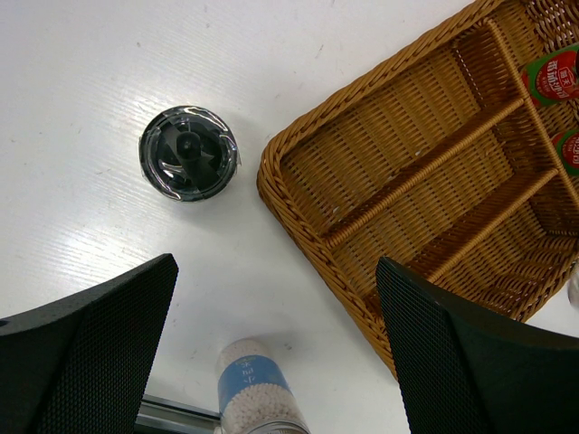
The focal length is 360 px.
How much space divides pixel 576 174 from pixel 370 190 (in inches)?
9.32

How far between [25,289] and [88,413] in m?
0.276

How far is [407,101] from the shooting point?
0.366 m

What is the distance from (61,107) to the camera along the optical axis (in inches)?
11.74

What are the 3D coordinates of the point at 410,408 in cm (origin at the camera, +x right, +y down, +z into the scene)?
(3.8, 5.8, 10.8)

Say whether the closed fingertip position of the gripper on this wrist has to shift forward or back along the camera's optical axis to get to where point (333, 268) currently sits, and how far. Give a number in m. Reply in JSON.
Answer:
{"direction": "forward", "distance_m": 0.156}

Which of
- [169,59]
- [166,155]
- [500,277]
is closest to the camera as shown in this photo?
[166,155]

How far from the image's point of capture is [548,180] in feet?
1.246

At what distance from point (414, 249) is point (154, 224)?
0.264 m

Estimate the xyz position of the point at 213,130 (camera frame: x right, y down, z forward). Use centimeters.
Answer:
(-4.7, -5.6, 22.3)

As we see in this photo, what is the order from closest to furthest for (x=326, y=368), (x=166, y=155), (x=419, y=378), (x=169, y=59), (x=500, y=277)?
(x=419, y=378) < (x=166, y=155) < (x=169, y=59) < (x=326, y=368) < (x=500, y=277)

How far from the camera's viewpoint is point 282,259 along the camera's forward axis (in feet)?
1.152

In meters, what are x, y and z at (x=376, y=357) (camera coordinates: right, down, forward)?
(0.096, 0.150, 0.383)

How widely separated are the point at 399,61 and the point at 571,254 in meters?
0.279

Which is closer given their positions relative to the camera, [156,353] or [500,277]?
[156,353]

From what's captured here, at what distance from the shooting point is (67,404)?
0.262 ft

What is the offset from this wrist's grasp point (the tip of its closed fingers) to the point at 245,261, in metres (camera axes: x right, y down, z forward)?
(-0.035, 0.023, 0.194)

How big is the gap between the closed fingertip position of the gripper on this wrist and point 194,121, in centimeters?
11.9

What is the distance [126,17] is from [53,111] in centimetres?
10.3

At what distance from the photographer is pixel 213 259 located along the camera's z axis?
0.336 meters

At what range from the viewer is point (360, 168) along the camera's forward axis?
360mm

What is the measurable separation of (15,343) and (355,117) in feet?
1.100

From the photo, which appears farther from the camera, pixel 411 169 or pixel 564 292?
pixel 564 292

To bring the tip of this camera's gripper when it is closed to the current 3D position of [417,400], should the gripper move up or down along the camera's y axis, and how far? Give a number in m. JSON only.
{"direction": "down", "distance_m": 0.035}

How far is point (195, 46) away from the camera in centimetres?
32.0

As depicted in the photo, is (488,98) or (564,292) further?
(564,292)

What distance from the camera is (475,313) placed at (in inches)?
3.40
